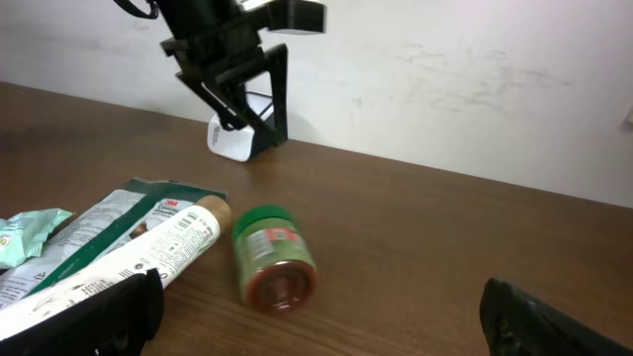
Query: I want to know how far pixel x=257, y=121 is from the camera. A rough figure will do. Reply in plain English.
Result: Depth: 270 millimetres.
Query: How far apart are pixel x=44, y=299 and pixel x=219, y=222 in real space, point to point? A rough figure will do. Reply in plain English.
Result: Estimated: 158 millimetres.
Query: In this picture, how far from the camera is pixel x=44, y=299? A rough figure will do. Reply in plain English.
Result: 227 millimetres or so.
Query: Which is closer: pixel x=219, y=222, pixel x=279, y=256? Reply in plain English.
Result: Pixel x=279, y=256 sits closer.
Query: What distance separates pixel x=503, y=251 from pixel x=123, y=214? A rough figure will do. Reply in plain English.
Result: Estimated: 464 millimetres.
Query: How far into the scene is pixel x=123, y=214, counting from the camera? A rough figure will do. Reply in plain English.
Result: Maybe 366 millimetres.
